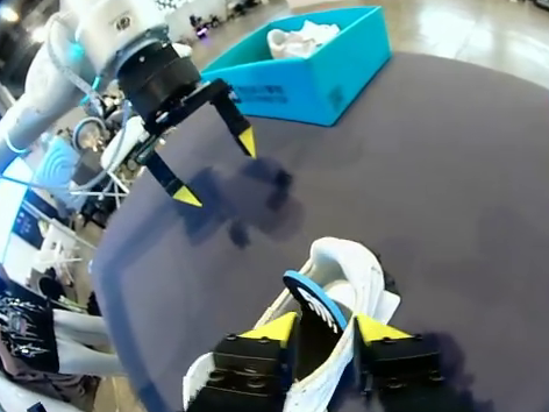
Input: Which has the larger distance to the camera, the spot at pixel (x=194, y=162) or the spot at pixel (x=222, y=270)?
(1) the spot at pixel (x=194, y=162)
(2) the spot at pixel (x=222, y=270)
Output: 1
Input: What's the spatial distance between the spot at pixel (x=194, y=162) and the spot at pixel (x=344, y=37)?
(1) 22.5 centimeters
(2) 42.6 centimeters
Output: 2
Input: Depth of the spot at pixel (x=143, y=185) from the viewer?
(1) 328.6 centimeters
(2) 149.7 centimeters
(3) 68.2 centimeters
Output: 3
